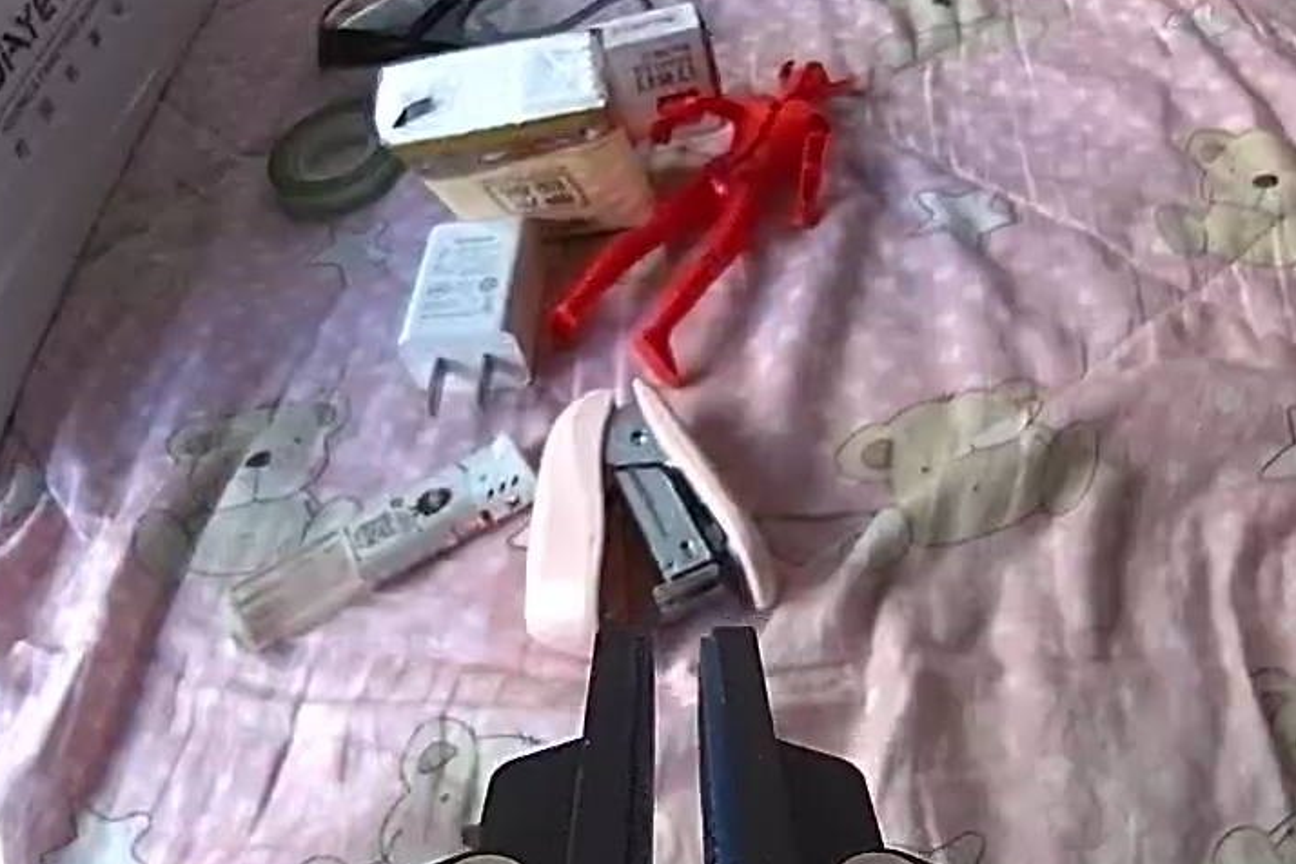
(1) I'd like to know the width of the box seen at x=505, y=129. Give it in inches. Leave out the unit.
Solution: 2.1
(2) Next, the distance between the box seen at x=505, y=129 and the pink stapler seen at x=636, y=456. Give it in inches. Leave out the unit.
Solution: 3.1
